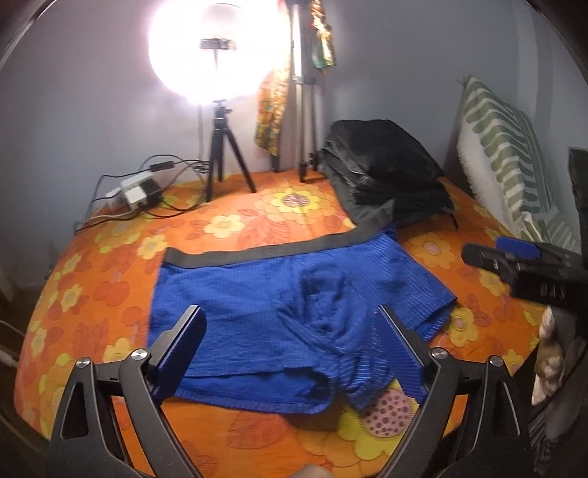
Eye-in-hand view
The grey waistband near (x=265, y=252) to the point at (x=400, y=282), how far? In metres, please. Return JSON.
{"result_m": 0.20}

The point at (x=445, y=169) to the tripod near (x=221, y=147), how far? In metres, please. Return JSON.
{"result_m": 0.78}

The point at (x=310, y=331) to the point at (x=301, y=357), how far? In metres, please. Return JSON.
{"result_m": 0.03}

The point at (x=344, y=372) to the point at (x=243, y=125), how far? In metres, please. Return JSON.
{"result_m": 0.55}

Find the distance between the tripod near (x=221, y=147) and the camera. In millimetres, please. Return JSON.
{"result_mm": 457}

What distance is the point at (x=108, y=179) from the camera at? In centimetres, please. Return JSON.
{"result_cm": 48}

